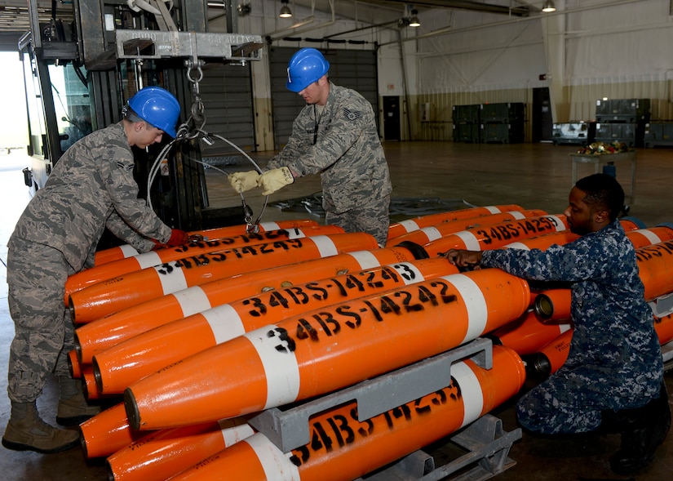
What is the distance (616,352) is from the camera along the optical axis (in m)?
2.95

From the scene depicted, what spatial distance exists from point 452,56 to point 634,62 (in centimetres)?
855

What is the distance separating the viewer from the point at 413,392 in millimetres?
2668

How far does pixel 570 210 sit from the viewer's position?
3.02 m

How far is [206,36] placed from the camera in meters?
3.61

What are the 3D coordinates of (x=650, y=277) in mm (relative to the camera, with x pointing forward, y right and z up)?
(3631, 1991, -233)

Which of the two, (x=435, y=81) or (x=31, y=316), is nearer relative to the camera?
(x=31, y=316)

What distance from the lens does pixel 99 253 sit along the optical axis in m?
4.26

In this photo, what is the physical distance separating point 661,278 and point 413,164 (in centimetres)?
1348

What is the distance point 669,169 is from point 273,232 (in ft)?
41.7

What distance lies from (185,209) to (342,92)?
2148 millimetres

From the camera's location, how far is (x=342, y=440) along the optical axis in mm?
2557

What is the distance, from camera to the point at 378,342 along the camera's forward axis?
257cm

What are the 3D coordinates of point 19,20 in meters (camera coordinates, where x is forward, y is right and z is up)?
(16.55, -9.17, 6.34)

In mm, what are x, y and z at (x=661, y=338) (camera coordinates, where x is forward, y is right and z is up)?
(3811, 2161, -651)

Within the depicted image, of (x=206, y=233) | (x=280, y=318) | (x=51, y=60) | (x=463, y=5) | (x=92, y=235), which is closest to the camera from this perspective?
(x=280, y=318)

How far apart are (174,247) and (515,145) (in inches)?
809

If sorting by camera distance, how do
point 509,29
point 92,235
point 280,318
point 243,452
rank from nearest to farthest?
point 243,452 → point 280,318 → point 92,235 → point 509,29

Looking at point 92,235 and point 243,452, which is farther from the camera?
point 92,235

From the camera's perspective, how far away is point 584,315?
304cm

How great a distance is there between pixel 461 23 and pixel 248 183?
78.7 feet

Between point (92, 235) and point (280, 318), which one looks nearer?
point (280, 318)

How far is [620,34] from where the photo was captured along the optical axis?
67.1 ft
